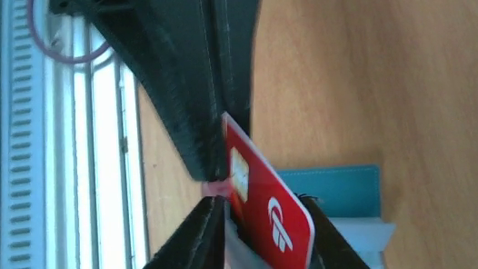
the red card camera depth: 7.3 centimeters
